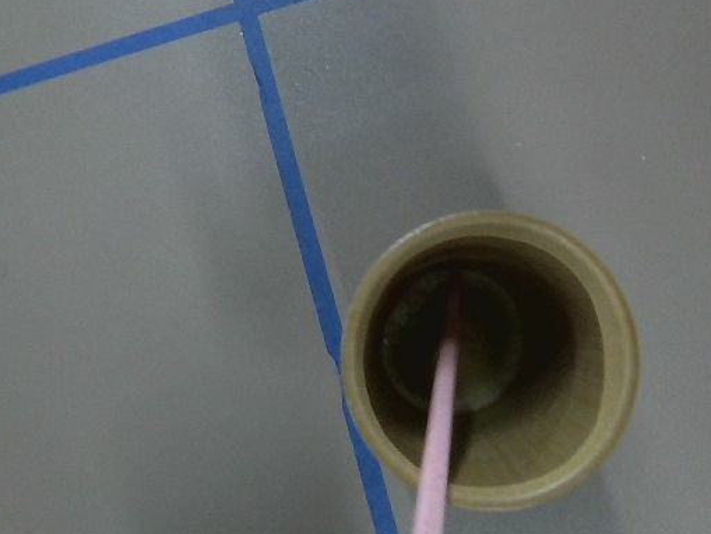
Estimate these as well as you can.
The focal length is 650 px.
(1) What distance is the surface at (273,188) from the camera at?
a. 60 centimeters
b. 32 centimeters
Solution: b. 32 centimeters
(2) Range to the surface at (569,207)?
a. 86 centimeters
b. 31 centimeters
c. 51 centimeters
d. 143 centimeters
Solution: b. 31 centimeters
(3) What's the distance from my viewpoint to the surface at (380,522)?
a. 3 centimeters
b. 6 centimeters
c. 14 centimeters
d. 30 centimeters
Solution: d. 30 centimeters
(4) distance camera the surface at (576,505)
a. 19 centimeters
b. 30 centimeters
Solution: b. 30 centimeters
(5) how far away is the surface at (137,499) from the camera in this shot
a. 31 centimeters
b. 15 centimeters
c. 66 centimeters
d. 7 centimeters
Solution: a. 31 centimeters
(6) Could you estimate how far the surface at (591,132) is from the camera?
a. 18 centimeters
b. 11 centimeters
c. 31 centimeters
Solution: c. 31 centimeters
(7) Where along the depth axis is the surface at (657,382), counting from the camera?
a. 69 centimeters
b. 45 centimeters
c. 104 centimeters
d. 30 centimeters
Solution: d. 30 centimeters
